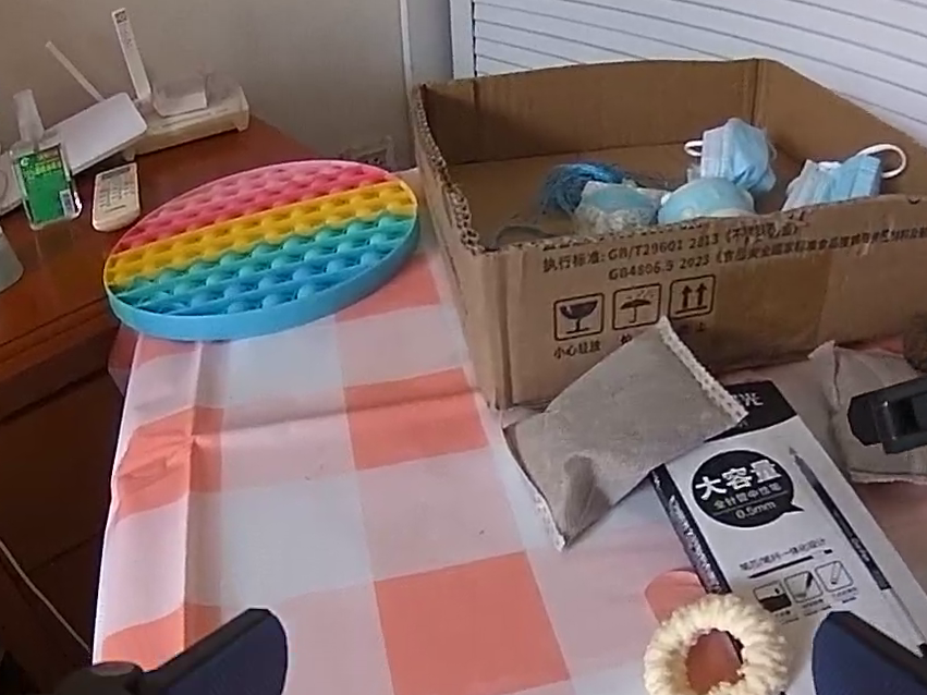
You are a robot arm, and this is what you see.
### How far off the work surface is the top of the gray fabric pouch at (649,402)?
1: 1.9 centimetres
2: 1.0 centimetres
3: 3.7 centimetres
3

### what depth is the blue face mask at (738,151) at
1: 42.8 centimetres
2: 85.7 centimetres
1

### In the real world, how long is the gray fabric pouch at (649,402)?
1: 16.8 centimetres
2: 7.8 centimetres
2

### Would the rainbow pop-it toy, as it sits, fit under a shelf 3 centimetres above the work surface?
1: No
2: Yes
2

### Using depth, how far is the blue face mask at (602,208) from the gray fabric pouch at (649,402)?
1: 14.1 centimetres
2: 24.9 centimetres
1

